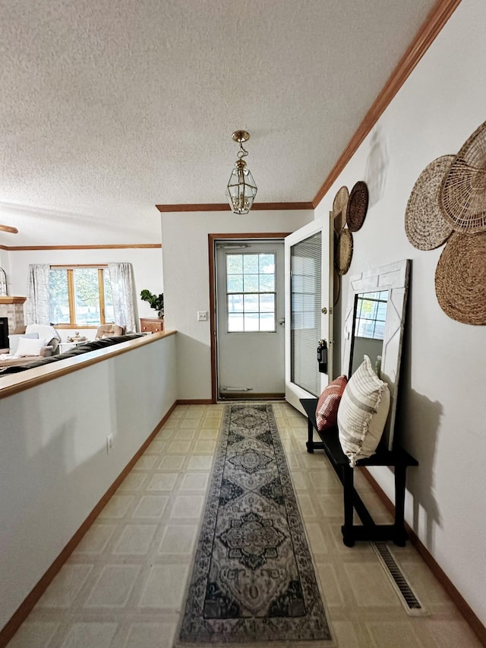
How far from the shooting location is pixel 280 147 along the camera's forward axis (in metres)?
2.09

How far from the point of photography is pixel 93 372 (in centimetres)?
157

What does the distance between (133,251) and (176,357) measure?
3.26 m

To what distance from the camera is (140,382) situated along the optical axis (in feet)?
7.41

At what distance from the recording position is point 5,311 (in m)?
5.18

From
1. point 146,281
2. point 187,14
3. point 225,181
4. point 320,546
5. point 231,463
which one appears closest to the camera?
point 187,14

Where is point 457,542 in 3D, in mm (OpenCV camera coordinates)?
(860, 873, 1083)

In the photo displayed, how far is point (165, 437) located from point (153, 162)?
2.43 m

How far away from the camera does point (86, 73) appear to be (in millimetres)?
1378

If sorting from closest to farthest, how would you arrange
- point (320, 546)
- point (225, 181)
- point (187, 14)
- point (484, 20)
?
point (484, 20) → point (187, 14) → point (320, 546) → point (225, 181)

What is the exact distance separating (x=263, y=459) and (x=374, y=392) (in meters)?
1.19

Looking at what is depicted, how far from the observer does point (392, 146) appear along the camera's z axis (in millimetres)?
1530

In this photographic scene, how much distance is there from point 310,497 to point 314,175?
266 cm

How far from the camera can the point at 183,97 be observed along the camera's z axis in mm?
1560

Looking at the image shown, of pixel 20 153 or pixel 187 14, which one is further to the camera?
pixel 20 153

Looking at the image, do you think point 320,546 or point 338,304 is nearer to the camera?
point 320,546

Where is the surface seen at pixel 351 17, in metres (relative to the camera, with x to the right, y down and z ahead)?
(0.46, -1.29, 1.13)

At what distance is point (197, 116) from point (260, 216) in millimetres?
1619

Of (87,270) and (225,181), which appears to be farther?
(87,270)

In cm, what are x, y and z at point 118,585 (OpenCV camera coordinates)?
(-54, 114, 118)

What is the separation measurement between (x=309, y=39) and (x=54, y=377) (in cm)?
192

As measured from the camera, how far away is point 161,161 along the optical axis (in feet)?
7.40

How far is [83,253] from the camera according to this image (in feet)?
18.3
